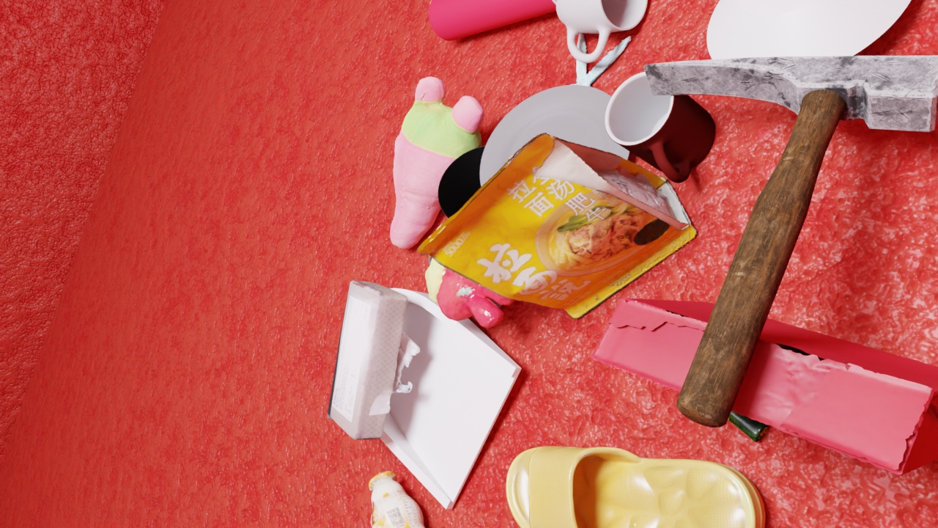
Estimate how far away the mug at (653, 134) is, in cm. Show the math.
Endpoints: (613, 93), (705, 156)
True size ≈ 10.7 cm
Apparent size = √((705 - 613)² + (156 - 93)²) = 112 px
Focal length ≈ 670 px
Distance from the camera = focal length · true size / apparent size = 670 · 10.7 / 112 = 64.0 cm
